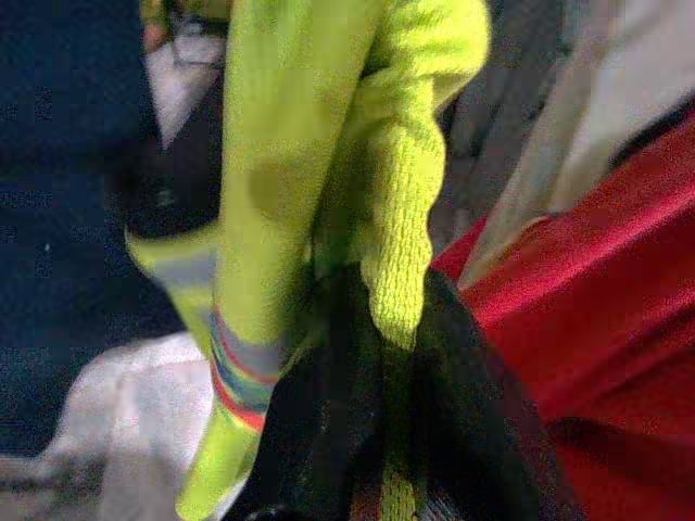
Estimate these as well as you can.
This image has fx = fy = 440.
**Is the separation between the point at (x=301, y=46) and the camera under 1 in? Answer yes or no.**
No.

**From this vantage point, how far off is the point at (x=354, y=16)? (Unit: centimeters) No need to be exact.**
6 cm from the camera.

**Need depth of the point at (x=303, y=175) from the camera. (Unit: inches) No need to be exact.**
About 3 in.

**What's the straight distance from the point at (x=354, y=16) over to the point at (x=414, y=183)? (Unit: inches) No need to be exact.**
Estimated: 1 in.

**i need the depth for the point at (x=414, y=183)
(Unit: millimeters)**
I'd estimate 68 mm.

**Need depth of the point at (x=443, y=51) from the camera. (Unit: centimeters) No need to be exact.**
I'd estimate 7 cm.

